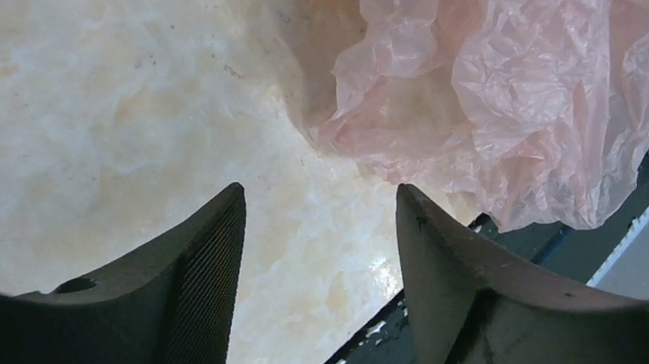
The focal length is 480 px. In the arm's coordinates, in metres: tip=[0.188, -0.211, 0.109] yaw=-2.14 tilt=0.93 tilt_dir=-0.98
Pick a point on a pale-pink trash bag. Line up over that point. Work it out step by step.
Pale-pink trash bag: pixel (527, 6)
Spot straight below the gripper: (229, 166)
Gap right in the image ≈ 0.096 m
Gap up in the image ≈ 0.071 m
Image right, in the arm's axes = (cos(yaw), sin(yaw)) = (cos(-2.14), sin(-2.14)) = (-0.539, -0.842)
Image up, in the arm's axes = (-sin(yaw), cos(yaw)) = (0.842, -0.539)
Move = gap right * image right + gap up * image up = 0.096 * (-0.539, -0.842) + 0.071 * (0.842, -0.539) = (0.008, -0.119) m
New position = tip + move = (0.188, -0.211) + (0.008, -0.119) = (0.196, -0.330) m
Length of the move = sqrt(0.008^2 + (-0.119)^2) = 0.119 m
Lined up already (within 0.02 m)? 0.119 >= 0.02, so no
